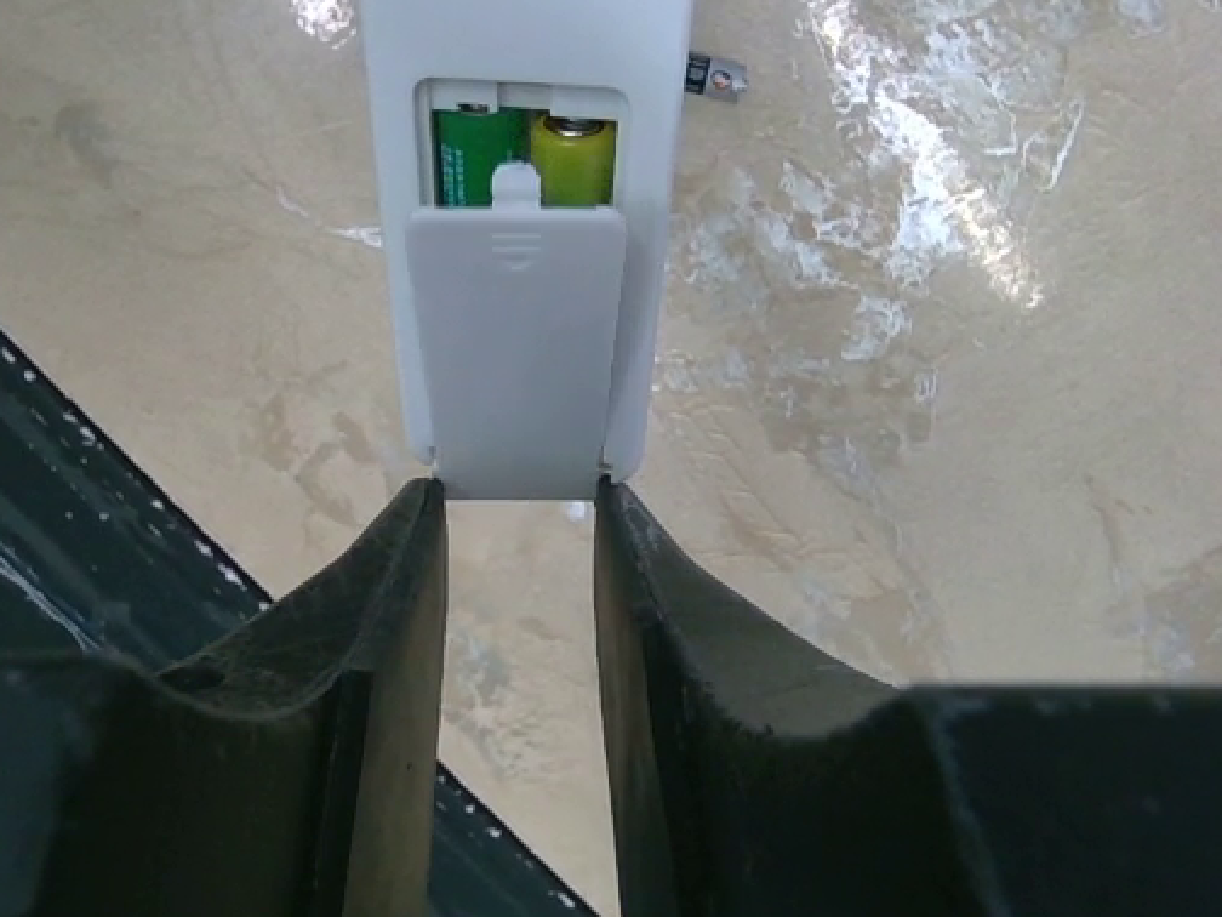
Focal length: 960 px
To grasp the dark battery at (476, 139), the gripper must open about 10 millimeters.
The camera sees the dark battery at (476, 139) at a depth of 109 millimeters.
